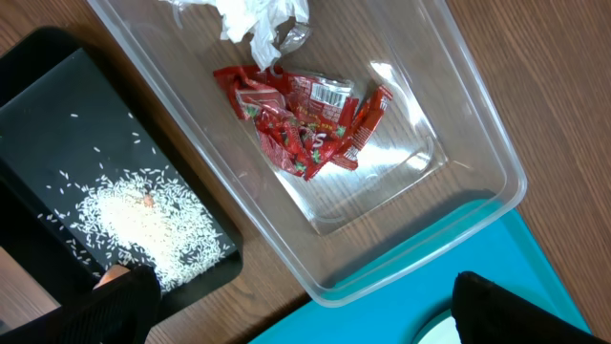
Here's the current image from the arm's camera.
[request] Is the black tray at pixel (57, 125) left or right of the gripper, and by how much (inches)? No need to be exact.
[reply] left by 10
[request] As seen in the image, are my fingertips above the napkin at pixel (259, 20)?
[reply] no
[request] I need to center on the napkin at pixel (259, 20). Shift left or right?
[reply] left
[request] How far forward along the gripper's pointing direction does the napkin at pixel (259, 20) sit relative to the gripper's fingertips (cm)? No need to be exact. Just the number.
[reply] 19
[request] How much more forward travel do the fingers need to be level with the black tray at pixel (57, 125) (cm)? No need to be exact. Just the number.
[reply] 22
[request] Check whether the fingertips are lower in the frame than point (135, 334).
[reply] no
